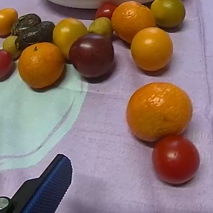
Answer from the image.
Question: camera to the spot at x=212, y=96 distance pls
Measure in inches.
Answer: 6.7 inches

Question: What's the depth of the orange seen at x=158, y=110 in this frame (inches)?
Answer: 5.1 inches

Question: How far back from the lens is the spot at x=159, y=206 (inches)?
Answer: 5.0 inches

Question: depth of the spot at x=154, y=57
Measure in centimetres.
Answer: 18.0 centimetres

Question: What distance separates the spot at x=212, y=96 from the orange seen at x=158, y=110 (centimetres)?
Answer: 6.8 centimetres

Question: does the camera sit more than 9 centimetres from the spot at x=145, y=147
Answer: yes

